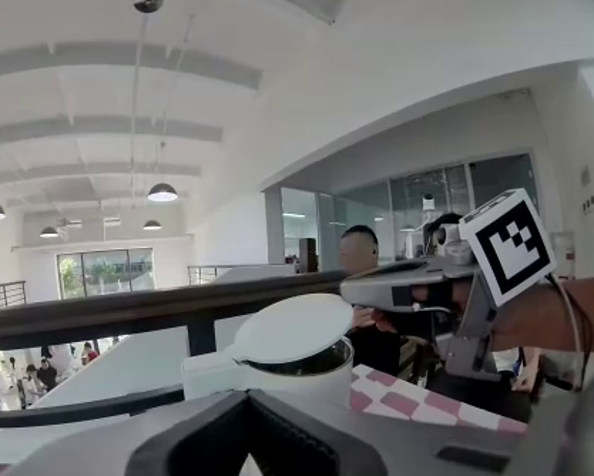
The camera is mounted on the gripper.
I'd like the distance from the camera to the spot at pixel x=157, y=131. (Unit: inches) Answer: 133.4 inches
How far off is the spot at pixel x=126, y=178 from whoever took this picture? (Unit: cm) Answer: 421.1 centimetres
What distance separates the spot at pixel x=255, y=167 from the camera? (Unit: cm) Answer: 328.6 centimetres
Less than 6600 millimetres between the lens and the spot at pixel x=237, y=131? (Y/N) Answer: Y
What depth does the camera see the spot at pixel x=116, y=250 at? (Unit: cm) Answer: 421.5 centimetres
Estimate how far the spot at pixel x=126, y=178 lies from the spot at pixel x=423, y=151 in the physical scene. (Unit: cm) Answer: 606.7 centimetres
